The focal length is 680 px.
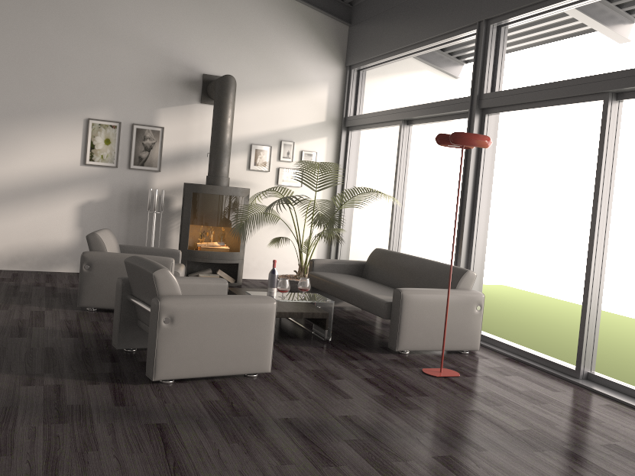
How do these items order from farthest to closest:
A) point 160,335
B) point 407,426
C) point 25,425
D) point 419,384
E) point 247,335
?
1. point 419,384
2. point 247,335
3. point 160,335
4. point 407,426
5. point 25,425

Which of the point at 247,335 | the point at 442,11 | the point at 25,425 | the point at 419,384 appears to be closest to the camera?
the point at 25,425

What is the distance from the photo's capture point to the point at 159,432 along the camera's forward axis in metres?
3.42

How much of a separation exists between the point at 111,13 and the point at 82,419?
6.20m

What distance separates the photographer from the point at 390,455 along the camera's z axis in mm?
3404

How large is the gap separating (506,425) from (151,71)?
640cm

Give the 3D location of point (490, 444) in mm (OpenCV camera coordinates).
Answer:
(931, 1111, 3699)

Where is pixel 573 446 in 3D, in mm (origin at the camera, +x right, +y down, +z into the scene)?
(1411, 1149, 3784)

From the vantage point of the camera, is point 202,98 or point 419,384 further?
point 202,98

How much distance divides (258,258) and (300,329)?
3.19m

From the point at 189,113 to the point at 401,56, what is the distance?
9.25ft

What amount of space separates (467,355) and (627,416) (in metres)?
1.54

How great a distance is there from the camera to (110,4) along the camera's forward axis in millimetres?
8274

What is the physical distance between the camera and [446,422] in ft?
13.1

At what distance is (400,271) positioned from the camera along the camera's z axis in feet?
22.4

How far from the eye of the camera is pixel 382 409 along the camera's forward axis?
4.12m

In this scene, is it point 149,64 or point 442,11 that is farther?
point 149,64

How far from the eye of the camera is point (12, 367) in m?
4.28

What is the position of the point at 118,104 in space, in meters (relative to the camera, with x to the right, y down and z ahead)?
(-2.49, -1.68, 8.43)

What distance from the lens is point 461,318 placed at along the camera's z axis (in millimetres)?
5766

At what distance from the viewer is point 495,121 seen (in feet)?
21.8

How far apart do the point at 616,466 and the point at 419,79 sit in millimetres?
7335

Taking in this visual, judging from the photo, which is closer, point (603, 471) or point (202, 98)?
point (603, 471)
